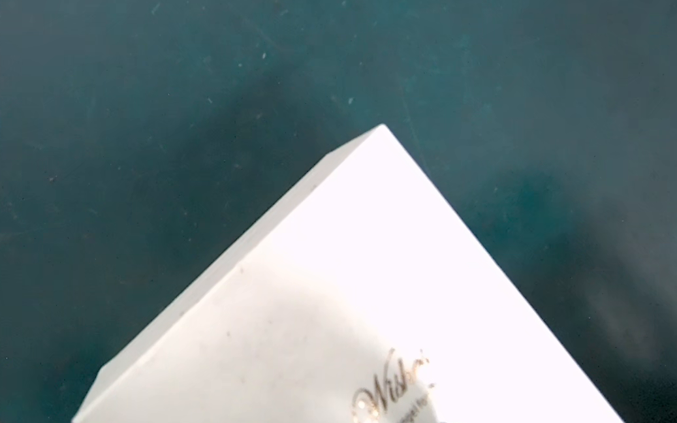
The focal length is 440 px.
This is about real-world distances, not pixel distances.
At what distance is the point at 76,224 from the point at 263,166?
0.183 ft

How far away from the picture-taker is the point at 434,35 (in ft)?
0.492

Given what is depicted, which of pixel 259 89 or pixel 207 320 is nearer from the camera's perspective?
pixel 207 320

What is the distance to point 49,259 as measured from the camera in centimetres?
10.5

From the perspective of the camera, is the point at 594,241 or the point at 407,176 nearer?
the point at 407,176

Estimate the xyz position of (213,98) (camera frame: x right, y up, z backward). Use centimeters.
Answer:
(-3.7, 3.1, -12.4)

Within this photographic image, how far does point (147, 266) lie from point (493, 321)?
8.6 cm

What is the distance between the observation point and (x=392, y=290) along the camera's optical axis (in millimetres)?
100

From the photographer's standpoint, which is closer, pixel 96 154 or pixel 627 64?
pixel 96 154

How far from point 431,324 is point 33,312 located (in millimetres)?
101

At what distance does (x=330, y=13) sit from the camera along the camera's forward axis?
0.454 feet

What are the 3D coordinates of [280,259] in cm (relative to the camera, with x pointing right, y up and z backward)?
(-1.3, -0.9, -9.2)

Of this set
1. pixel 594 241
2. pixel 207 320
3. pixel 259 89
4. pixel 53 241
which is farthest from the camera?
pixel 594 241

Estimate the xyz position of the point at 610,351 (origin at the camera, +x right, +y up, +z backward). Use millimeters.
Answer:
(81, -41, -163)

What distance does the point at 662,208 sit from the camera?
0.570 ft

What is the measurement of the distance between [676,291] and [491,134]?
0.253ft

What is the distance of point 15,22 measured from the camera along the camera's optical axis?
10.5 centimetres

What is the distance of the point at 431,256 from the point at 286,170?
0.160 feet

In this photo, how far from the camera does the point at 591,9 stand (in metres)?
0.170

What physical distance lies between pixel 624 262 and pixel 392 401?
10.5cm

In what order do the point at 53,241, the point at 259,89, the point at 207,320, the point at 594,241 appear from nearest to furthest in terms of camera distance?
the point at 207,320 < the point at 53,241 < the point at 259,89 < the point at 594,241

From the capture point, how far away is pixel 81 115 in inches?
4.35

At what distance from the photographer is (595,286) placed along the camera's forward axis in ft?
0.535
